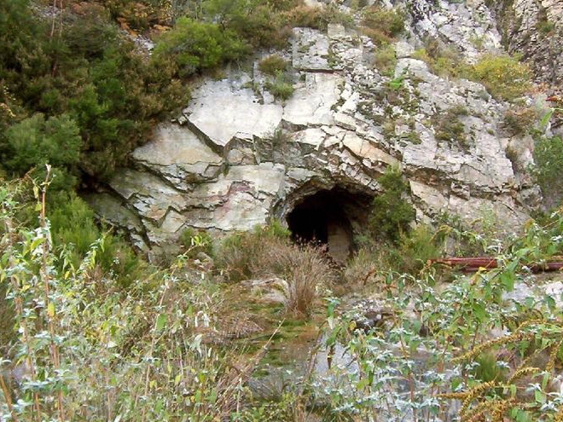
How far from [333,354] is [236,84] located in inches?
412

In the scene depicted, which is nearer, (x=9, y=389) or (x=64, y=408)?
(x=64, y=408)

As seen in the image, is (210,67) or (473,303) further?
(210,67)

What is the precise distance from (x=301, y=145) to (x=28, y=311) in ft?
31.9

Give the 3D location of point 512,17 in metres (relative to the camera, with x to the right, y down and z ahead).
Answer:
(9.34, -7.83, 20.97)

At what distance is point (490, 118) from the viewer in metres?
12.9

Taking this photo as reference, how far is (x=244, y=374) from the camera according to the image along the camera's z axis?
2877mm

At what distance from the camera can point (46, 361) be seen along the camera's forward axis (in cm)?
236

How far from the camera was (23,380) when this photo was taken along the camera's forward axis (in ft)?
6.05

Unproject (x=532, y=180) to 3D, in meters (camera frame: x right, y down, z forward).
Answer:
(5.67, -0.69, 11.68)

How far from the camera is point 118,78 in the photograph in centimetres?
1069

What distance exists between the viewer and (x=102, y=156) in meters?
9.80

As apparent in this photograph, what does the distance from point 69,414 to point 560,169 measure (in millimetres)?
11304

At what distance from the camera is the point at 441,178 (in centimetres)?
1114

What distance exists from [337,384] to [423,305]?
75 centimetres

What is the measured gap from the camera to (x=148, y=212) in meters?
9.95

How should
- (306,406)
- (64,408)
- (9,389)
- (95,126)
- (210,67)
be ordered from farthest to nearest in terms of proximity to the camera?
(210,67) > (95,126) > (306,406) > (9,389) > (64,408)

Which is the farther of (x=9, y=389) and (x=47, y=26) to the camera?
(x=47, y=26)

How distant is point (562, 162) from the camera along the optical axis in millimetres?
10875

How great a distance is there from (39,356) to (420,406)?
158 centimetres

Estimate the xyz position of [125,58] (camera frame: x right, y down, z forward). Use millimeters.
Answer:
(-3213, -3158, 11074)

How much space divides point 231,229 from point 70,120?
131 inches

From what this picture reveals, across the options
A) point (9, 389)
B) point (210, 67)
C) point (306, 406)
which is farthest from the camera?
point (210, 67)
